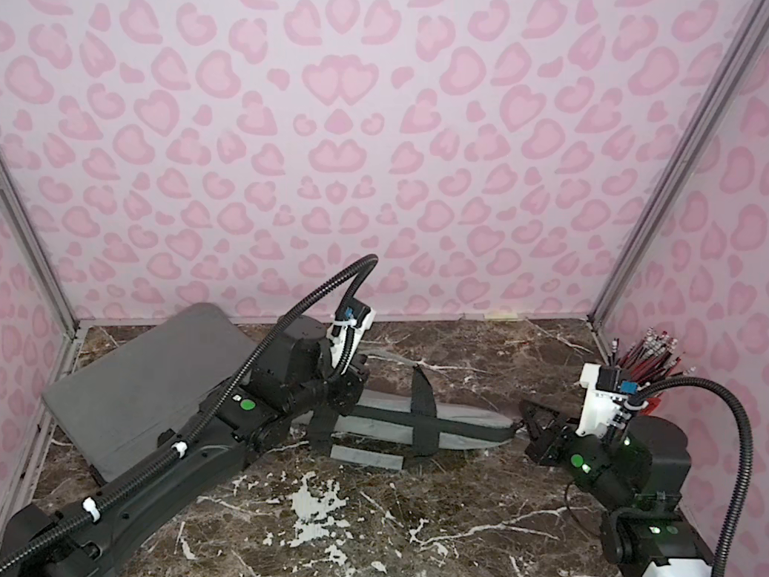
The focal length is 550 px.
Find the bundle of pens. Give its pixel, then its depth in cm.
(648, 352), 93.3 cm
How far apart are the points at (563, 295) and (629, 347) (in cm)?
27.3
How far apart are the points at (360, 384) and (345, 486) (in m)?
0.345
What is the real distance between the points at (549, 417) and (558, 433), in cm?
4.8
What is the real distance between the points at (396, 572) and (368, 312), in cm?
44.5
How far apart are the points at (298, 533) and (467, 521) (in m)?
0.286
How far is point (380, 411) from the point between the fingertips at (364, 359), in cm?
8.0
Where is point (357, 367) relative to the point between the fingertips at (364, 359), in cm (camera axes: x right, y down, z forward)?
-1.8, 1.3, -9.4
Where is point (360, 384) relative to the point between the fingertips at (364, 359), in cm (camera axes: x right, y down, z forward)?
-1.7, 3.3, -10.5
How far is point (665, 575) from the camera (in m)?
0.536
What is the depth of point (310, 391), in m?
0.657
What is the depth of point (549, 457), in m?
0.701
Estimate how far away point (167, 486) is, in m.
0.503
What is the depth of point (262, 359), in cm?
60.6
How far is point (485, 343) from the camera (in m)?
1.196
